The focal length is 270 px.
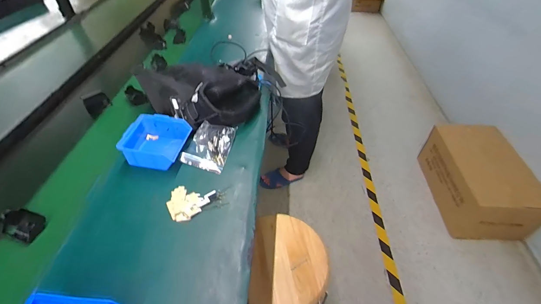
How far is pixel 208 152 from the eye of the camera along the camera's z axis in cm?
69.8

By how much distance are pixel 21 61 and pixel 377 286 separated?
1693 mm

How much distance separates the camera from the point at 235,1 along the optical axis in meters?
1.656

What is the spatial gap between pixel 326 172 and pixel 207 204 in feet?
4.054

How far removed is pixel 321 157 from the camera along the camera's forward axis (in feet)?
5.912

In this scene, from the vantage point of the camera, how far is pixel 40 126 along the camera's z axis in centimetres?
77.3

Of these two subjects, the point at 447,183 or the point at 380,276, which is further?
the point at 447,183

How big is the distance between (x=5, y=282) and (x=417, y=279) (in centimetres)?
128.2

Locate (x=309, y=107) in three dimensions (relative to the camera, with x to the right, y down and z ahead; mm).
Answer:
(182, -210, 1294)

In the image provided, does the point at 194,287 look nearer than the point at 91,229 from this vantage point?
Yes

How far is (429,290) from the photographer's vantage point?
105.6cm

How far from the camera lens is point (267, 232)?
2.814 ft

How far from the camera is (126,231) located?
1.750 ft

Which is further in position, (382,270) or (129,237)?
(382,270)

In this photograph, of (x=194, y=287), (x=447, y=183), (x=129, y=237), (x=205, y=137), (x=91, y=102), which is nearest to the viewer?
(x=194, y=287)

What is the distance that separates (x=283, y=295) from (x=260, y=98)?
576mm

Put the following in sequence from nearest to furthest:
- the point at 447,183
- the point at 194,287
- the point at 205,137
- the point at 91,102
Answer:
the point at 194,287, the point at 205,137, the point at 91,102, the point at 447,183

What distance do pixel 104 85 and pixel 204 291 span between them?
3.022ft

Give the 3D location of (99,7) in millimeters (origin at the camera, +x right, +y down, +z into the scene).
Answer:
(-954, -806, 1510)

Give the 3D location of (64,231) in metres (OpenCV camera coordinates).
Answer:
(-0.400, 0.153, 0.528)

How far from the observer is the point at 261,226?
87.6cm

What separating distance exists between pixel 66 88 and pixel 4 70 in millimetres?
325

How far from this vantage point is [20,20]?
1.317 m
